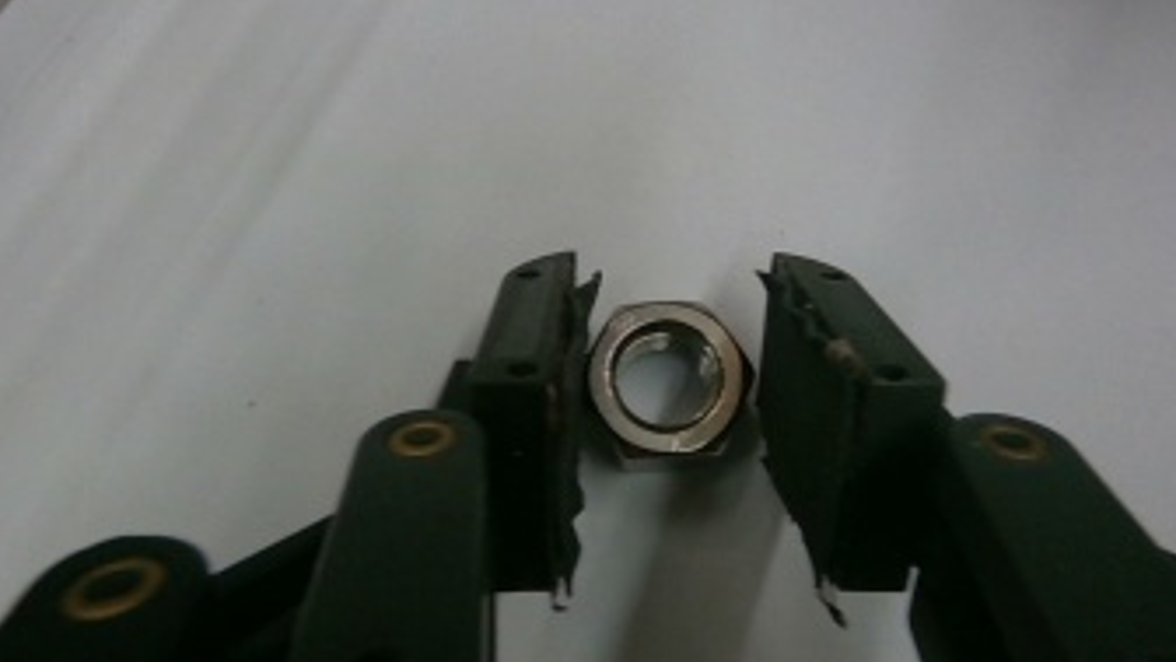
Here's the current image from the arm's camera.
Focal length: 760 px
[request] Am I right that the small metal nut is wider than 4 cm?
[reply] no
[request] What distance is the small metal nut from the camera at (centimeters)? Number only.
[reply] 9.4
